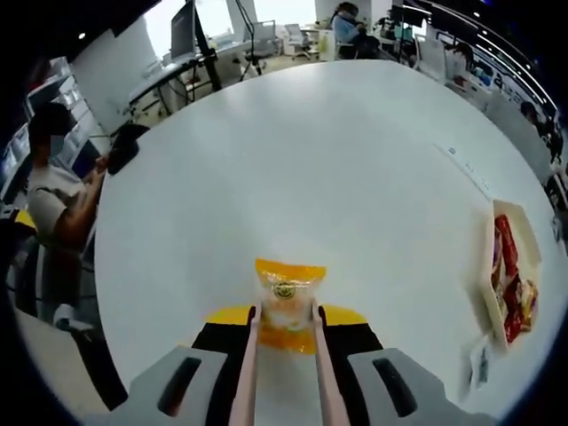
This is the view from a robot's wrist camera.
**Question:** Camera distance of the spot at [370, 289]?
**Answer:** 13.9 centimetres

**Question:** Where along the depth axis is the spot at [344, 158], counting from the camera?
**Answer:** 21.4 centimetres

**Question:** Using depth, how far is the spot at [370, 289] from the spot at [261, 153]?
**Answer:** 19.9 centimetres

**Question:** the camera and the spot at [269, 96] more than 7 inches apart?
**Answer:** Yes

